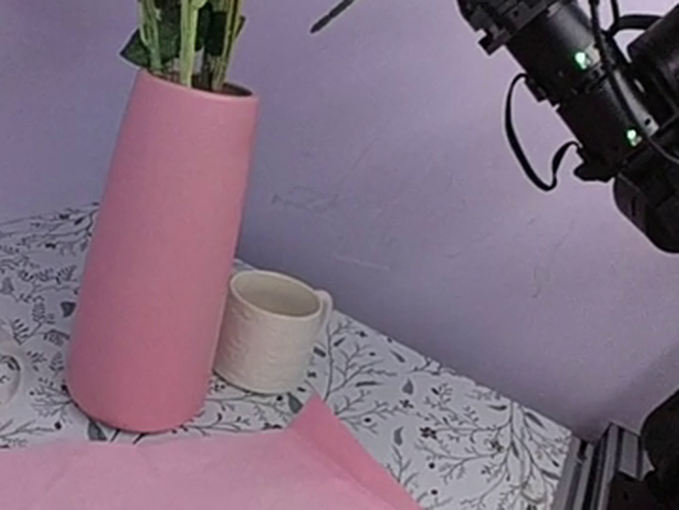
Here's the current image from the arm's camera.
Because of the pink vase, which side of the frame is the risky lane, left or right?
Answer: left
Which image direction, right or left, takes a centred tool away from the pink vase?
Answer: right
